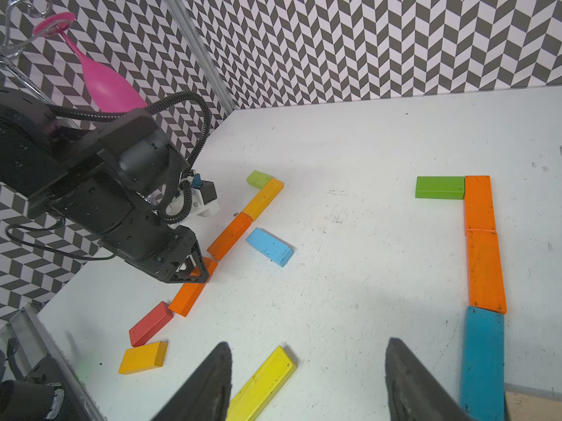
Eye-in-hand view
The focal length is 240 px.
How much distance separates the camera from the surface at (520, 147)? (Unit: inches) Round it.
13 inches
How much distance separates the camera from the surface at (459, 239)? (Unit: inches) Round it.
11 inches
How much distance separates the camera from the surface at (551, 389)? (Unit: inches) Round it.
7 inches
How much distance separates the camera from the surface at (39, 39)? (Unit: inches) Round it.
20 inches
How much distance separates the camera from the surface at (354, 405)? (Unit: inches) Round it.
9 inches
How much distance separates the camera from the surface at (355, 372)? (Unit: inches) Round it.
9 inches
